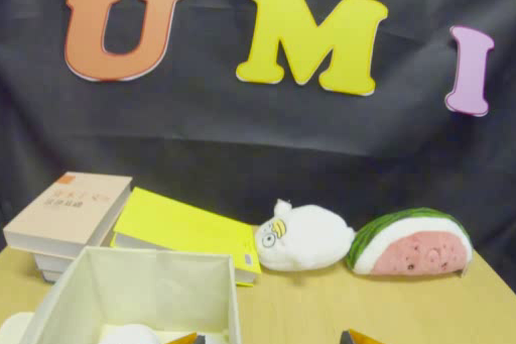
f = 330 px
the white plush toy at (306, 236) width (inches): 6.4
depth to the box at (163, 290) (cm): 35.5
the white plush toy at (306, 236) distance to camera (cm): 52.3
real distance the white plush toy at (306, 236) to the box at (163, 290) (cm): 25.4
